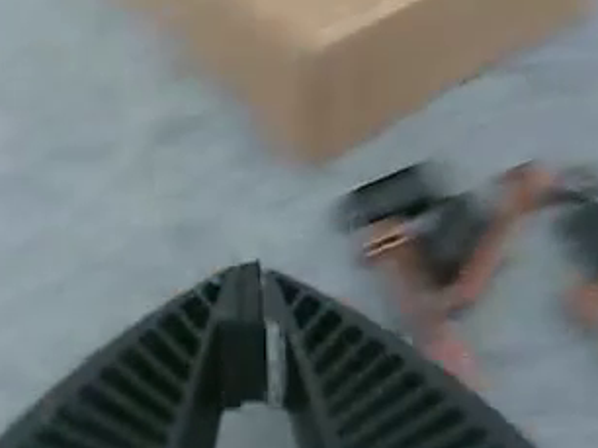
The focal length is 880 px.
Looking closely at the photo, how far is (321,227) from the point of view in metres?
0.331

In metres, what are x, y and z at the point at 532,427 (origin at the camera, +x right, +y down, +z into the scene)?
(0.075, 0.065, 0.288)

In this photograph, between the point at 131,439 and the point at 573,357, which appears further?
the point at 573,357

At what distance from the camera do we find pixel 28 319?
29.7 cm

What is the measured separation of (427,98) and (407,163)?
39 mm

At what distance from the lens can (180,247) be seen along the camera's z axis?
1.052ft

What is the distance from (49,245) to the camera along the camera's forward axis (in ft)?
1.038

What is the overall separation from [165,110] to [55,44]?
63mm

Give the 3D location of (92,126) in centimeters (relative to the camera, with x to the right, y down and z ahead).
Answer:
(-8.3, -3.9, 35.4)

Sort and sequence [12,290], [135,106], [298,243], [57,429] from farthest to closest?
1. [135,106]
2. [298,243]
3. [12,290]
4. [57,429]

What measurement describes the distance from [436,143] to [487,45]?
0.056 metres

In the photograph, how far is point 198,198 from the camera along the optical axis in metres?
0.335

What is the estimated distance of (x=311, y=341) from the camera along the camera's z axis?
0.118m

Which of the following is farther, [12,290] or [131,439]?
[12,290]

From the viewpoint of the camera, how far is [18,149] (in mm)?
342

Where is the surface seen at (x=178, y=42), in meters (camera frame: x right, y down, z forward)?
(-0.051, -0.077, 0.367)

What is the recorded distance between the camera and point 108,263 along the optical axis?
31.4cm

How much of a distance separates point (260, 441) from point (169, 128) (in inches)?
5.39

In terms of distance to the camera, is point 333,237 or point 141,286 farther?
point 333,237

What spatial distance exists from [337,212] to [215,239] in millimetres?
48

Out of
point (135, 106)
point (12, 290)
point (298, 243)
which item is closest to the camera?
point (12, 290)

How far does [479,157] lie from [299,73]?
0.096 metres

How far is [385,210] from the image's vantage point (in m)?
0.321
